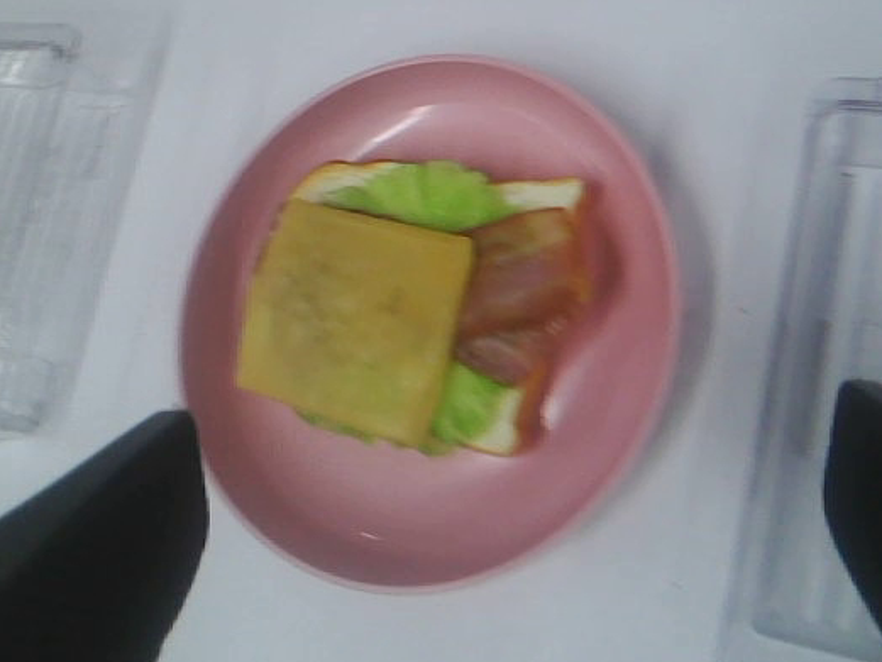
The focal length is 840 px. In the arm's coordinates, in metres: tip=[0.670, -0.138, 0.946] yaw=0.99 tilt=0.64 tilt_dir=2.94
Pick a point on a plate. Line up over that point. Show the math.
Plate: pixel (385, 517)
Going straight down, the gripper lands at: (624, 443)
Error right in the picture ≈ -0.095 m
Error up in the picture ≈ -0.029 m
Picture right, in the arm's axes = (cos(yaw), sin(yaw)) = (cos(0.99), sin(0.99)) = (0.549, 0.836)
Picture up, in the arm's axes = (-sin(yaw), cos(yaw)) = (-0.836, 0.549)
Move = error right * picture right + error up * picture up = -0.095 * (0.549, 0.836) + (-0.029) * (-0.836, 0.549) = (-0.028, -0.095) m
Target = tip + move = (0.670, -0.138) + (-0.028, -0.095) = (0.642, -0.233) m
Distance to move = sqrt((-0.028)^2 + (-0.095)^2) = 0.099 m
Lined up to begin with (within 0.02 m)? 0.099 >= 0.02, so no
